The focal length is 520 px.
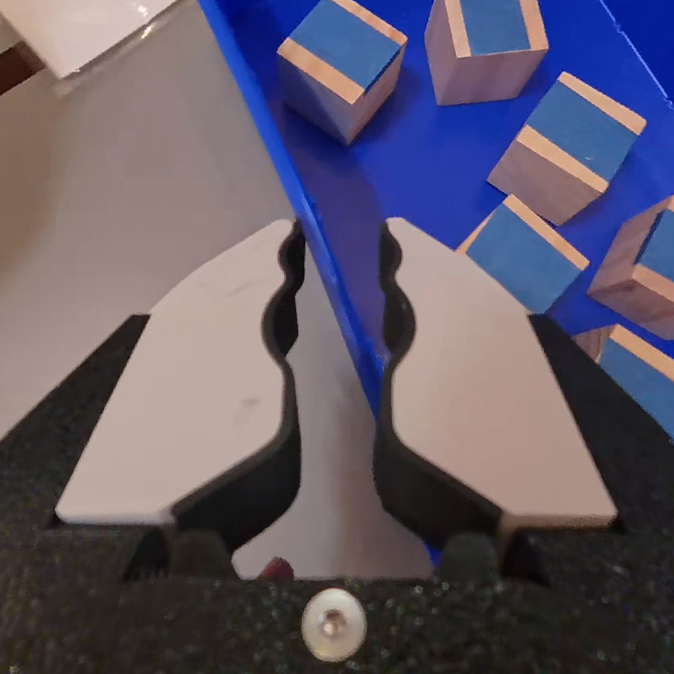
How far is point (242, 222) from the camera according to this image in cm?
23.7

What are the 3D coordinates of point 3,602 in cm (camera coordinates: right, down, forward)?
(-3.5, 2.7, 5.8)

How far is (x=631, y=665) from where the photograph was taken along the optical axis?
0.051 metres

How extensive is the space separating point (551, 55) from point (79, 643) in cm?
28.0

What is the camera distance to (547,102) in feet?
0.637

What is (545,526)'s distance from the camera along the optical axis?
0.065 metres

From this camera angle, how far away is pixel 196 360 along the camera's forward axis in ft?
0.278

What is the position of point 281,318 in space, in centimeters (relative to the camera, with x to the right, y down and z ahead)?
(-1.0, -0.4, 9.9)

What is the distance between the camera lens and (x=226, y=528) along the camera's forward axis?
7.3 cm

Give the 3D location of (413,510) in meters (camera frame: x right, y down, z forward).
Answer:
(0.011, 0.023, 0.076)

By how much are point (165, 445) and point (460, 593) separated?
0.041 metres

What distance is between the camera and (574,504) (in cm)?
6.7

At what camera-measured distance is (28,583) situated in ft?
0.197

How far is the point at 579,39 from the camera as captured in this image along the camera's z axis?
23.8cm
